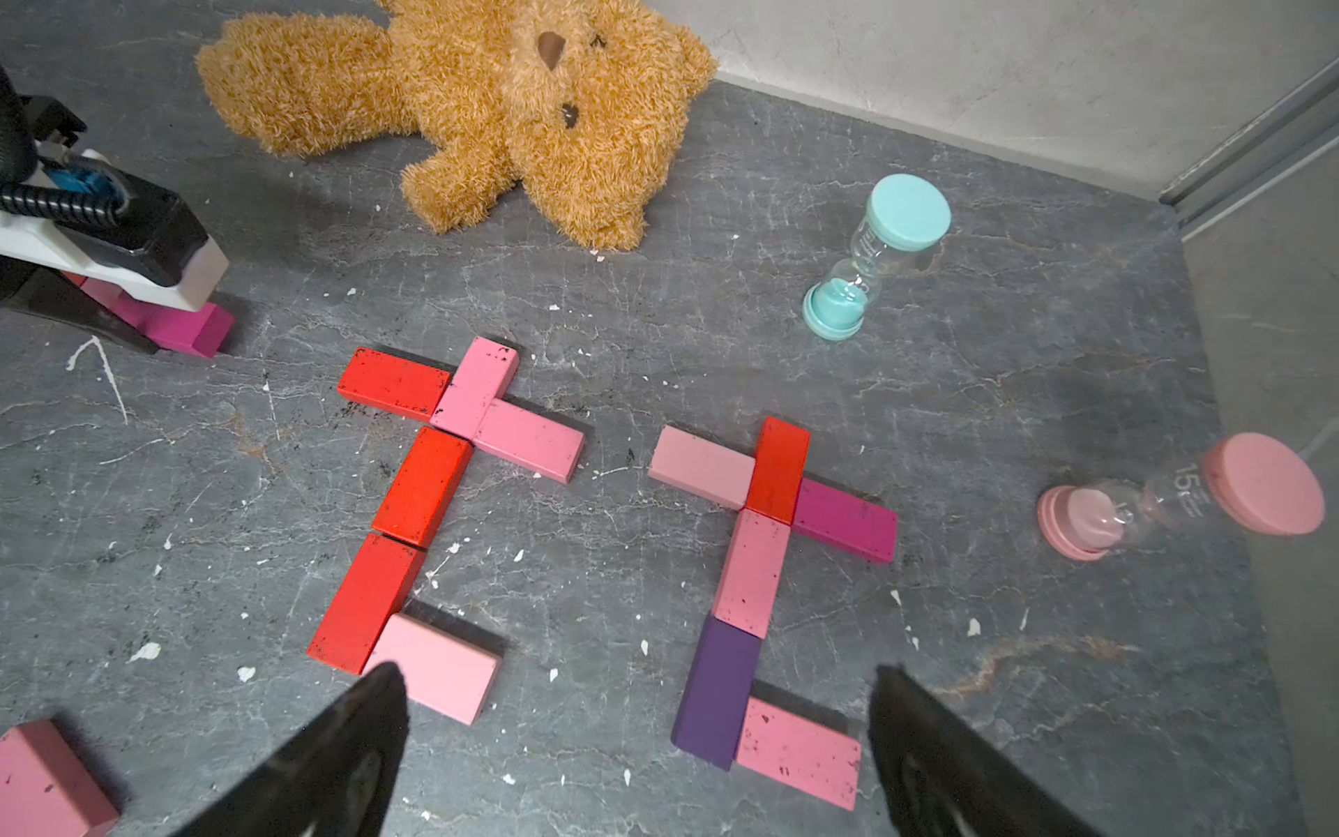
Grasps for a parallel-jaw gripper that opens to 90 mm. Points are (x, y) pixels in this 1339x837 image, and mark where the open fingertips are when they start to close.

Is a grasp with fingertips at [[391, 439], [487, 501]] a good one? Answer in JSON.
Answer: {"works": true}

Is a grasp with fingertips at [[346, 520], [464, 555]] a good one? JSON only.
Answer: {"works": true}

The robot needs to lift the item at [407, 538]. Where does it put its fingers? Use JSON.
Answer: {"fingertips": [[345, 502], [499, 497]]}

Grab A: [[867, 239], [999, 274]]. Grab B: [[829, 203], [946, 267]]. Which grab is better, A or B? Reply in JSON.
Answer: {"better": "B", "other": "finger_hits_object"}

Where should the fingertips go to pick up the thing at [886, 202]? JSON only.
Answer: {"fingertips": [[835, 216], [928, 281]]}

